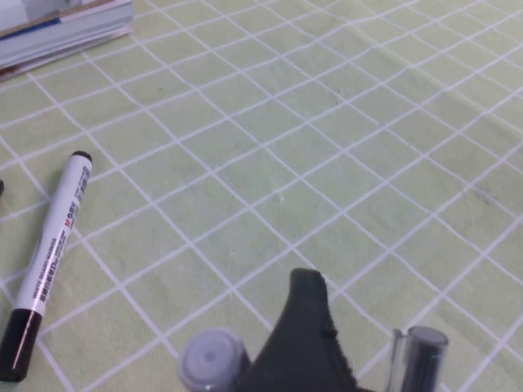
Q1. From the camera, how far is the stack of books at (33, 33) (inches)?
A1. 14.4

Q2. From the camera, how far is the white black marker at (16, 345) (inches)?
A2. 9.1

